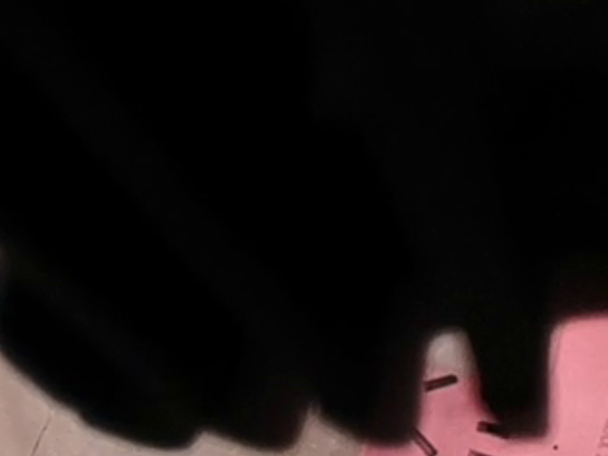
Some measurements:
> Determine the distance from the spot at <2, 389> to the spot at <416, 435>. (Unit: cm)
15.2cm.
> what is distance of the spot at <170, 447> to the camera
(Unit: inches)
7.4in.
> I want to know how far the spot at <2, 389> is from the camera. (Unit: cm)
21.9cm.
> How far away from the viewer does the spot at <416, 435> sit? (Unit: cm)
14.3cm.
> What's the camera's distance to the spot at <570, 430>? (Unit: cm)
12.5cm.
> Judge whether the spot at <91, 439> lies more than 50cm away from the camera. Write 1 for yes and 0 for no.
0
